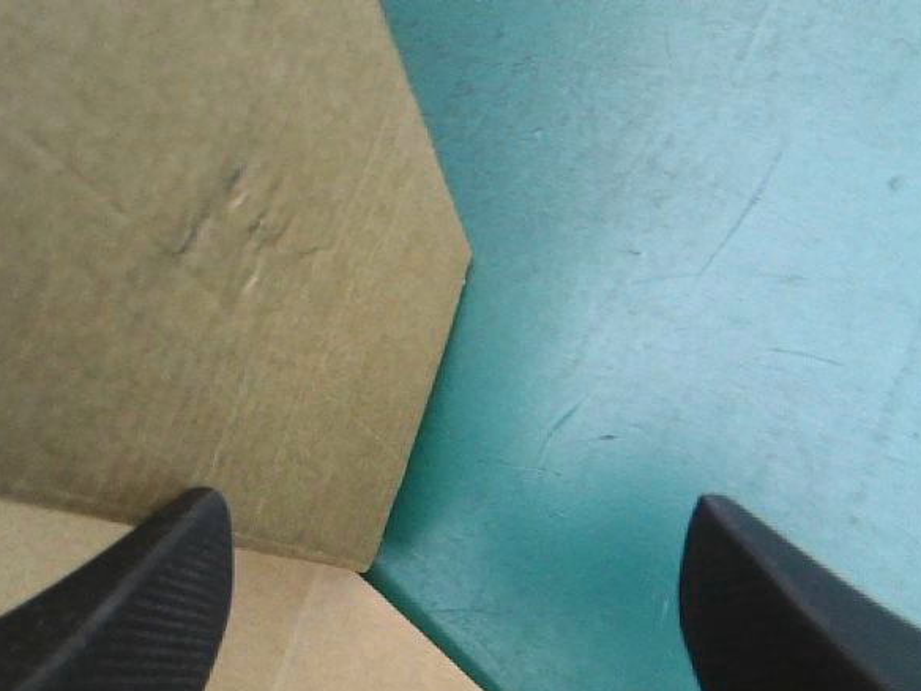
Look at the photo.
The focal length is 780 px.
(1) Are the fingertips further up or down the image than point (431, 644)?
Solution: Up.
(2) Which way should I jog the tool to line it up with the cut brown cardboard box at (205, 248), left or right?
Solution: Left.
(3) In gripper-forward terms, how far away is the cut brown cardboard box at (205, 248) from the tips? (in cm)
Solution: 0.5 centimetres.
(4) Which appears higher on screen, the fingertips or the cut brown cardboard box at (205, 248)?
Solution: The cut brown cardboard box at (205, 248).
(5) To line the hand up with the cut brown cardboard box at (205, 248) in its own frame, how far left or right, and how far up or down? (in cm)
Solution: 3.6 centimetres to the left, 4.7 centimetres up.
